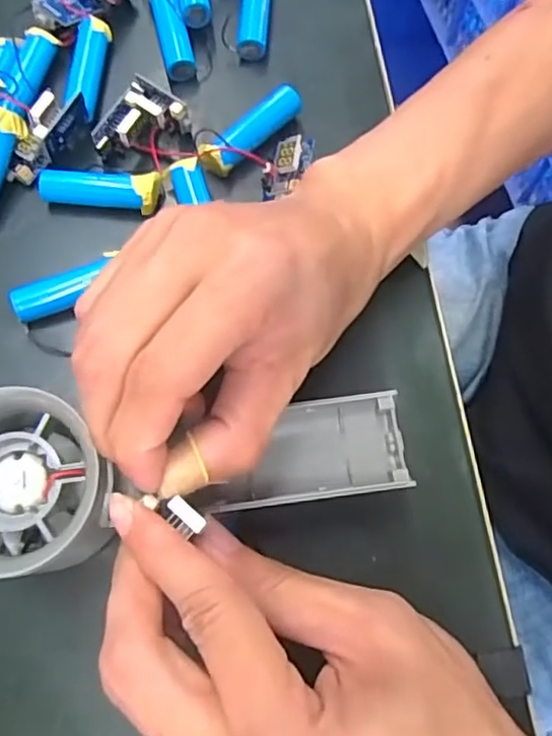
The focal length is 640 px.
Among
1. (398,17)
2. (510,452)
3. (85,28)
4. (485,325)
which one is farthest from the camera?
(398,17)

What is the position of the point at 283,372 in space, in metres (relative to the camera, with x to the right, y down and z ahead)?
(0.002, 0.001, 0.207)

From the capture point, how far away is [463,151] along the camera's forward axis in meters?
0.255

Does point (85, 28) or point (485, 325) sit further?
point (485, 325)

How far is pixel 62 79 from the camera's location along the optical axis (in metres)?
0.302

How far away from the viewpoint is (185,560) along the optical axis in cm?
17.8

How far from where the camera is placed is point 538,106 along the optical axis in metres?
0.267

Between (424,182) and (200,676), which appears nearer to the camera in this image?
(200,676)

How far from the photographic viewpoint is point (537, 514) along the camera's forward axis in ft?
1.253

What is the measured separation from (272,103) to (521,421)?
9.42 inches

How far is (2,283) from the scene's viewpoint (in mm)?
278

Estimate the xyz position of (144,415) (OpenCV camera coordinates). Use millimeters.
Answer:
(-36, 13, 175)

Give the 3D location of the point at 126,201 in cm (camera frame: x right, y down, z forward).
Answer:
(-6.6, -7.4, 27.7)

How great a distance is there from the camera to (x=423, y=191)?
9.66 inches

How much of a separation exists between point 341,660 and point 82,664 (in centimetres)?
10.5

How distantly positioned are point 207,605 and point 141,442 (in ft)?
0.153

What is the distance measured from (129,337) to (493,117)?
0.593ft

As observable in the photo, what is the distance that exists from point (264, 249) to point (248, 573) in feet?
0.316

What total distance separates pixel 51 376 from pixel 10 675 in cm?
11.1

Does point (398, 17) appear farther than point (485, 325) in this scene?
Yes

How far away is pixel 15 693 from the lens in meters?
0.228

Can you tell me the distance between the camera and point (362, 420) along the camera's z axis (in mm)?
238

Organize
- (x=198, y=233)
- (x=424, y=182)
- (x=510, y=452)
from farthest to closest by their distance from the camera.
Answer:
(x=510, y=452), (x=424, y=182), (x=198, y=233)
